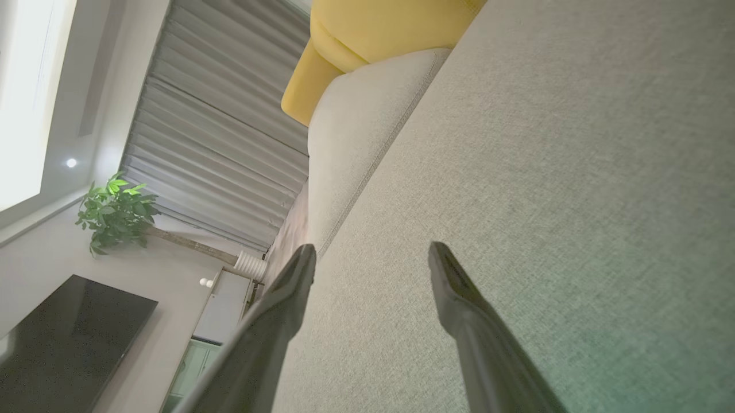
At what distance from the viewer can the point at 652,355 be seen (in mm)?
96

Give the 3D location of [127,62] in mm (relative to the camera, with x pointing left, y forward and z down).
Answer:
(2563, 2894, -1788)

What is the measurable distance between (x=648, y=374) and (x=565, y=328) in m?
0.031

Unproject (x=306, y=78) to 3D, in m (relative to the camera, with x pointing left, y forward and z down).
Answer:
(0.544, 2.493, -1.343)

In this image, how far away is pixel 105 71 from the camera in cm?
280.6

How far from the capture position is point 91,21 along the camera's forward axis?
230.6 cm

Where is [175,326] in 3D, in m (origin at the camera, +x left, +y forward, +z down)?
(1.764, 2.560, 0.887)

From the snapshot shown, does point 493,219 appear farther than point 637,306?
Yes

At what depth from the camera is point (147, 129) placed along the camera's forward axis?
128.04 inches

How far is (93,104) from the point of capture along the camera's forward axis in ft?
9.436

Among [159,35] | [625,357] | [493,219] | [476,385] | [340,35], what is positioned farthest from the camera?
[159,35]

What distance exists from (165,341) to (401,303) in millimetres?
2967

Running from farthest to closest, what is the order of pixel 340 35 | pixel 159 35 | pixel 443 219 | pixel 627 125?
pixel 159 35 → pixel 340 35 → pixel 443 219 → pixel 627 125

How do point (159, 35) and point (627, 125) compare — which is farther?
point (159, 35)

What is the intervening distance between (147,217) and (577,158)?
3721 mm

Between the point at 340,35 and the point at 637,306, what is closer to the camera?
the point at 637,306

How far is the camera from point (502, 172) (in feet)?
0.610

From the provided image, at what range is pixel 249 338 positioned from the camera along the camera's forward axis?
69 mm

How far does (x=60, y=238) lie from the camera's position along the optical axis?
261.0cm

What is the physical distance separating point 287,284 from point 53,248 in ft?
12.344

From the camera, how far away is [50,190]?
2845 mm

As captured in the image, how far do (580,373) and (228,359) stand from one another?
0.131 m

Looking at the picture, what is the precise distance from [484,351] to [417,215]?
0.609 ft
